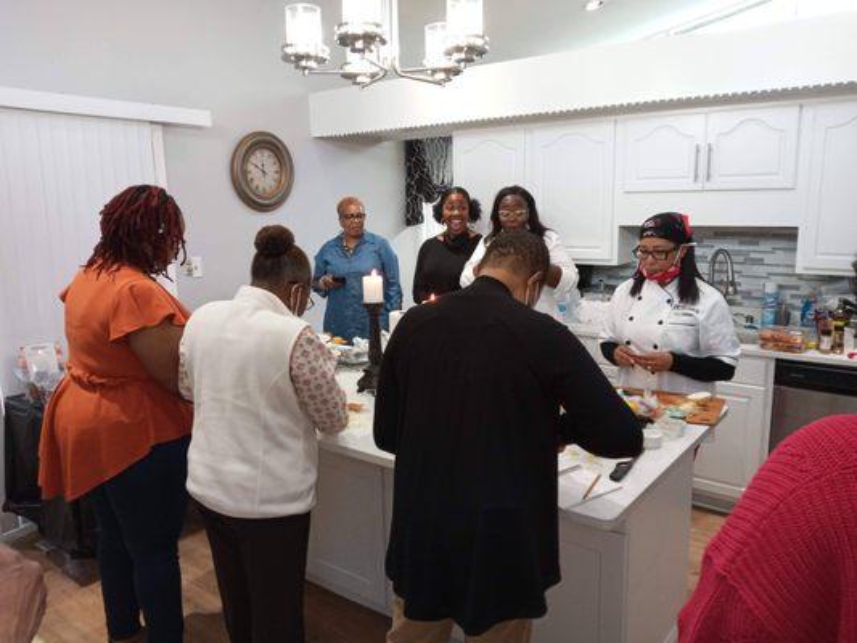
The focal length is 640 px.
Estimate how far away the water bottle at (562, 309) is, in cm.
384.0
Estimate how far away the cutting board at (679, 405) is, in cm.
205.6
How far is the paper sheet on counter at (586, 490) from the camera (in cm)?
151.5
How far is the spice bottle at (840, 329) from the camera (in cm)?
297.3
